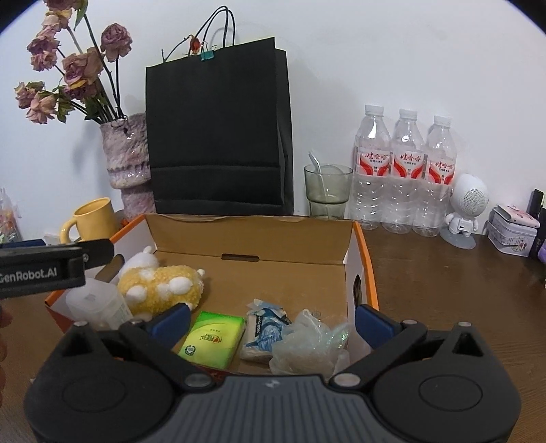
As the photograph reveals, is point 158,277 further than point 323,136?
No

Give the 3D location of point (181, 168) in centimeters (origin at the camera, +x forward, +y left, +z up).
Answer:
(41.6, 16.4, 13.7)

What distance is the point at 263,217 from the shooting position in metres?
0.344

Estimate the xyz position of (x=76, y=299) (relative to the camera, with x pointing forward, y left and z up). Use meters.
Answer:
(0.188, 0.193, -0.052)

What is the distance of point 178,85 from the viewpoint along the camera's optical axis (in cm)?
34.5

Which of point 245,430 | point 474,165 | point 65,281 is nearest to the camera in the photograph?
point 245,430

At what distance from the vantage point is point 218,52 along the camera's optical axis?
0.307 m

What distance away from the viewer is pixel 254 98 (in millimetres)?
325

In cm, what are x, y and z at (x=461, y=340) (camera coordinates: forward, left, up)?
(6.9, -6.8, -3.5)

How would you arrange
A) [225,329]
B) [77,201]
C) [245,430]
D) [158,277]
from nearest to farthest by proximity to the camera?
[245,430]
[225,329]
[158,277]
[77,201]

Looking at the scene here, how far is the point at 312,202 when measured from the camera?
44.6 centimetres

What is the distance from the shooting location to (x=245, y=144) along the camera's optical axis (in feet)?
1.201

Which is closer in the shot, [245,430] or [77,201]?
[245,430]

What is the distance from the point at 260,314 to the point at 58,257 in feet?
0.646

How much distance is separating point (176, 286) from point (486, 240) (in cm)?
58.9

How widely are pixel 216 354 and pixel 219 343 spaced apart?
0.013 m

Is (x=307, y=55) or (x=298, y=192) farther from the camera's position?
(x=298, y=192)

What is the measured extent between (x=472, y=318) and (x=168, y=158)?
0.543 m

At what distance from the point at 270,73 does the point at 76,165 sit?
2.380 ft

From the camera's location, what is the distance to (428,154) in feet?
1.179

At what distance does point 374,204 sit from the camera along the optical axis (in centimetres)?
43.0

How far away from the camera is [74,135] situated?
563mm

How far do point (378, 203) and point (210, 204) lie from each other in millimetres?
302
